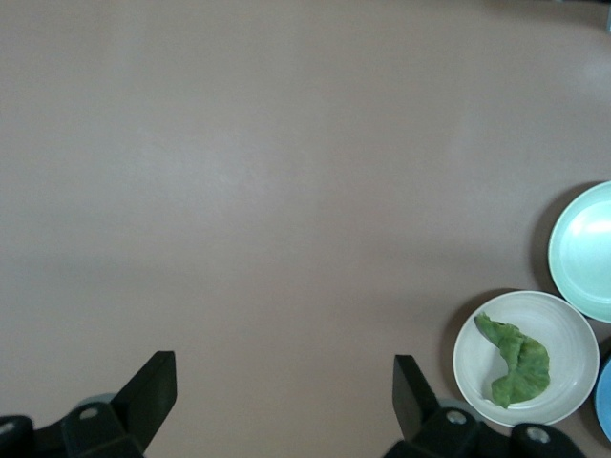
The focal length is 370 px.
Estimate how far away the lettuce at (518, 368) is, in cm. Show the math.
Real span: about 11.6 cm
Endpoints: (508, 323), (526, 400)
Apparent span = sqrt((526 - 508)^2 + (400 - 323)^2) = 79 px
Depth = focal length * real span / apparent span = 370 * 11.6 / 79 = 54.3 cm
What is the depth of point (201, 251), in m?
0.564
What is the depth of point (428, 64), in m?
0.526
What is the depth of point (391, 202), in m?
0.541
